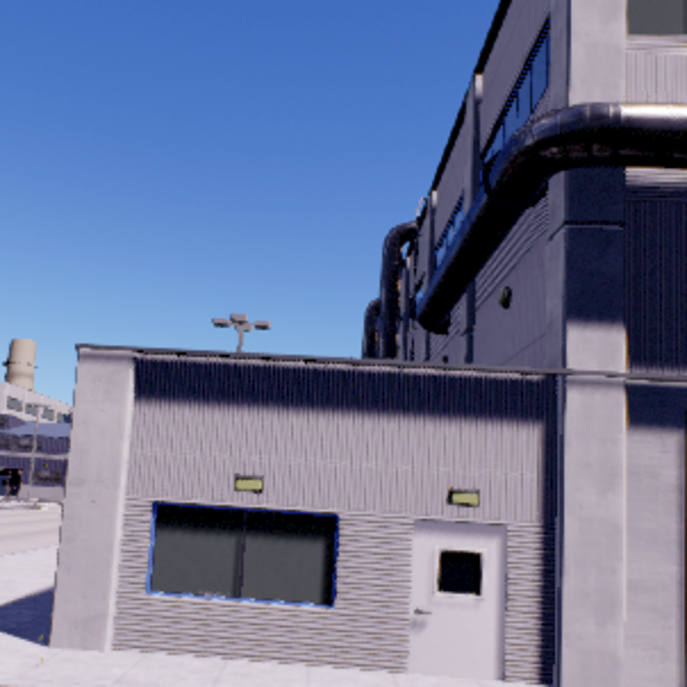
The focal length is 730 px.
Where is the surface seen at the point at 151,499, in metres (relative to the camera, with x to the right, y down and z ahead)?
(-3.23, 2.63, 11.65)

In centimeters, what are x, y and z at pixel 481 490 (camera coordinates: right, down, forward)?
(216, 244, 1192)

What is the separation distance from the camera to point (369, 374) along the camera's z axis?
1224 cm

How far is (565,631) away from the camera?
1131 cm

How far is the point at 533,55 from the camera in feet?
55.0

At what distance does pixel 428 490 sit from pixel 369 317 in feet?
122

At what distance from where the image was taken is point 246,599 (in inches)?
450

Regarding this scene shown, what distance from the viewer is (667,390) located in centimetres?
1239

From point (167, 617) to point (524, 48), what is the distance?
14.2 metres

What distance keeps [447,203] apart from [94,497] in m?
18.8

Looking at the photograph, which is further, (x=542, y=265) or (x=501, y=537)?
(x=542, y=265)

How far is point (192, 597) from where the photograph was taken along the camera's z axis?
1141cm

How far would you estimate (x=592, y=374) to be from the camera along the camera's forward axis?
12124mm

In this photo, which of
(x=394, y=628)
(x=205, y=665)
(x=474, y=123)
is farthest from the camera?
(x=474, y=123)

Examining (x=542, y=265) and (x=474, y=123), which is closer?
(x=542, y=265)

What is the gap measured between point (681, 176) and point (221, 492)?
9362 mm

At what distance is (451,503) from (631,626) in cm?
333

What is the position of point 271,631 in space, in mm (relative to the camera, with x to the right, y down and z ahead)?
(-1187, 4663, 11299)

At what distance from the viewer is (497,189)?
13.9m

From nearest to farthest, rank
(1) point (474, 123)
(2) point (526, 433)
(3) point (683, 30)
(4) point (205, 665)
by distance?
(4) point (205, 665) < (2) point (526, 433) < (3) point (683, 30) < (1) point (474, 123)

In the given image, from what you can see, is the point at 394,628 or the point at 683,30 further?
the point at 683,30

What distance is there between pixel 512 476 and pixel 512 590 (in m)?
1.80

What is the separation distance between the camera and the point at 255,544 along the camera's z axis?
38.4 ft
